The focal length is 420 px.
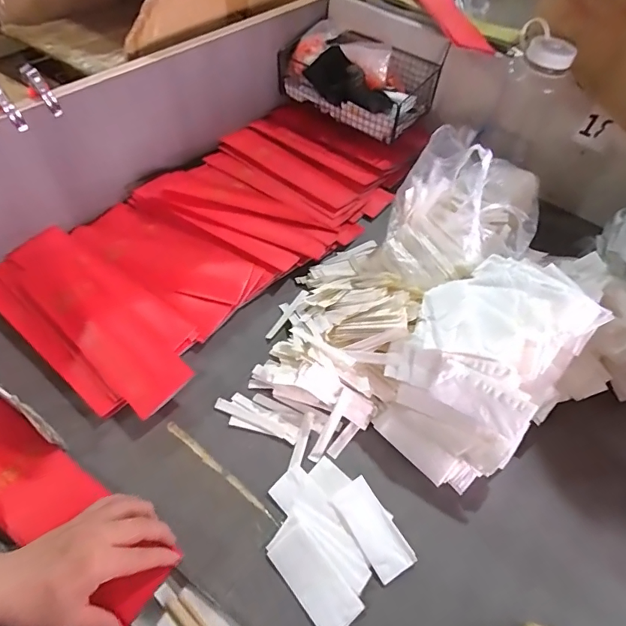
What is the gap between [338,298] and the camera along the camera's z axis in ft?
1.93

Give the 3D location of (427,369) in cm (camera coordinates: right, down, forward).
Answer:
(12.5, 6.2, 46.3)

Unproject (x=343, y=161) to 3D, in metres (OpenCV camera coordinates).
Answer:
(0.055, -0.272, 0.761)

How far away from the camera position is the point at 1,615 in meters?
0.32

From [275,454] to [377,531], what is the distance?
0.446 ft

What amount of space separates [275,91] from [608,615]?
93.2cm

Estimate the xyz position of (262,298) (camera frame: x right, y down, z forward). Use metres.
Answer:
(-0.074, -0.021, 0.619)

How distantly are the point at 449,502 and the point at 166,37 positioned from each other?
775mm

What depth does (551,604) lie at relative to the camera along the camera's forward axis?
412 mm

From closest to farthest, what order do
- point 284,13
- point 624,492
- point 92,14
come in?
point 624,492 → point 284,13 → point 92,14

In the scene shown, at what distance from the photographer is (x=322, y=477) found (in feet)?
1.55

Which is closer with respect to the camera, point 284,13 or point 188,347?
point 188,347

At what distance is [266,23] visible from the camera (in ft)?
2.38

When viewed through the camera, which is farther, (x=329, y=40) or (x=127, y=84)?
(x=329, y=40)

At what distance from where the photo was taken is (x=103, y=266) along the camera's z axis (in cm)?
58.1

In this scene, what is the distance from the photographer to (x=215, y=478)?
1.517 feet

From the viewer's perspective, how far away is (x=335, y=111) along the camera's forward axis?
797 millimetres

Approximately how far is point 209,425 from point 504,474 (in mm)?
352

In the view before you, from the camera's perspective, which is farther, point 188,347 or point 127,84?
point 127,84

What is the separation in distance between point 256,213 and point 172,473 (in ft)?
1.30

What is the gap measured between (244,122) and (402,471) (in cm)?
71.1

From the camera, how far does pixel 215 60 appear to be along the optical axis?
69.2cm

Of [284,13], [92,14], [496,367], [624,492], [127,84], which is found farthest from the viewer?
[92,14]
